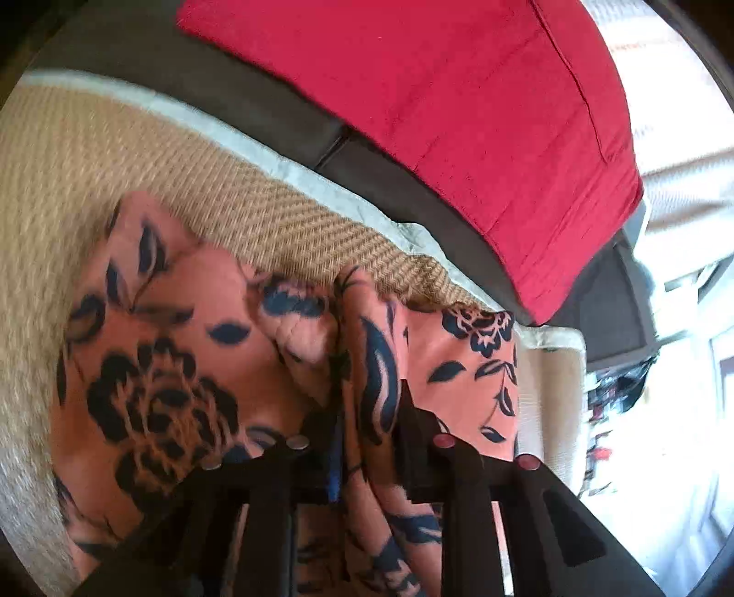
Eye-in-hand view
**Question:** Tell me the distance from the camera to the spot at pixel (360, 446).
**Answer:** 8.9 cm

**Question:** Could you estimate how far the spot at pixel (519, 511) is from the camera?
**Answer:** 5.1 cm

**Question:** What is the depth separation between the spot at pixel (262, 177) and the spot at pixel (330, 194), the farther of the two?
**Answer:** 8.4 cm

